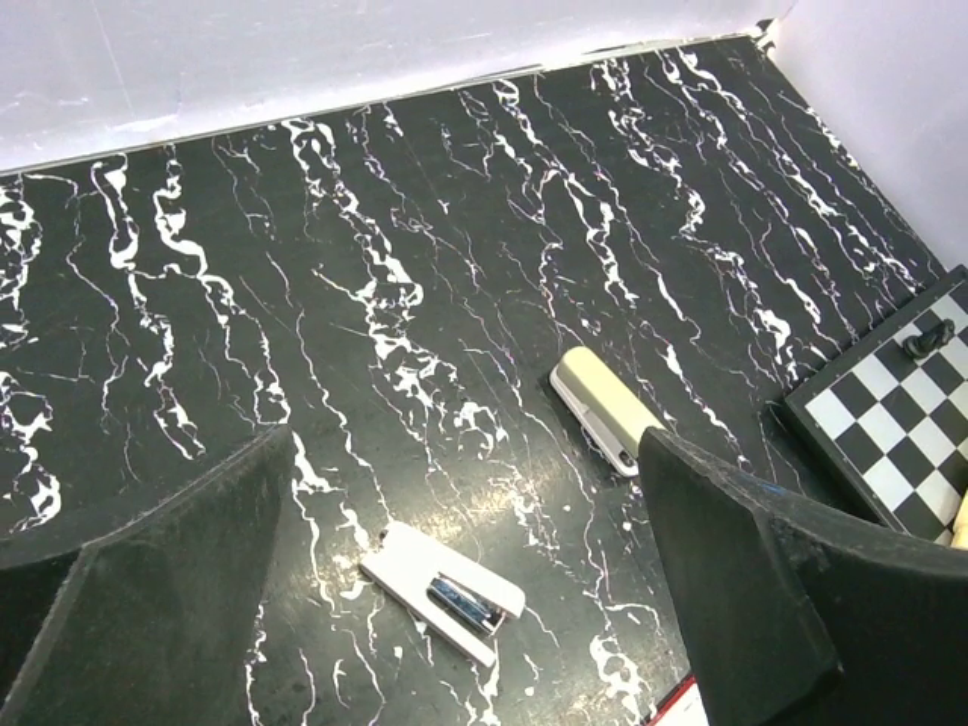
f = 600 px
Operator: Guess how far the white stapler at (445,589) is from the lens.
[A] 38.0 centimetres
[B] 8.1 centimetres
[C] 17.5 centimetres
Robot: A
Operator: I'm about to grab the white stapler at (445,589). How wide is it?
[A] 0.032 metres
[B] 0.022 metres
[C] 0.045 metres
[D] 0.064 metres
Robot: C
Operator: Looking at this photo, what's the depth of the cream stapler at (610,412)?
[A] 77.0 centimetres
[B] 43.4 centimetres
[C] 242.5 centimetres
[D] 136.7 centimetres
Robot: B
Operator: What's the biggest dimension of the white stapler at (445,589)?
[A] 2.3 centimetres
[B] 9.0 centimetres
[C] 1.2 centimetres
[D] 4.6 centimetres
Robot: B
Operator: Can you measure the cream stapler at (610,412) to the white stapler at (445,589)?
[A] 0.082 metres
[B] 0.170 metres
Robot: B
